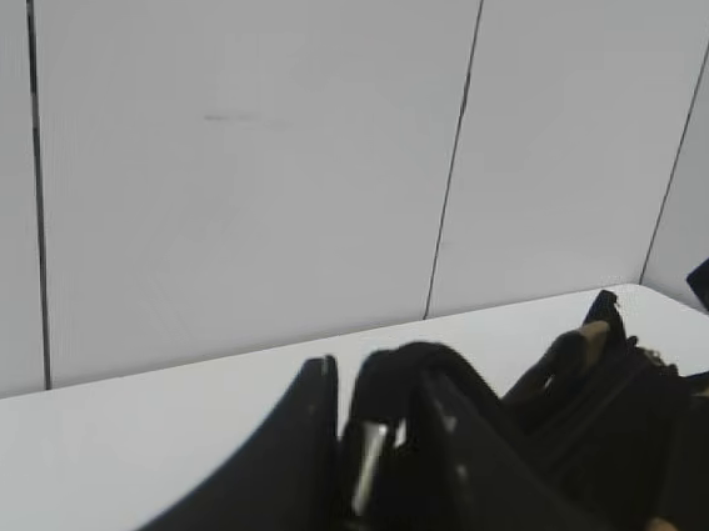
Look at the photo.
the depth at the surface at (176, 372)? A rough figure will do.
The surface at (176, 372) sits about 542 millimeters away.
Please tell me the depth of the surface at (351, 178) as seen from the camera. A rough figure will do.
The surface at (351, 178) sits about 585 millimeters away.
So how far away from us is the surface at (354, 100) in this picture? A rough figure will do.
I'd estimate 552 millimeters.
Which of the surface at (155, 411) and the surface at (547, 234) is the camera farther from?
Looks like the surface at (547, 234).
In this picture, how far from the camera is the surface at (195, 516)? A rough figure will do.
The depth is 69 millimeters.
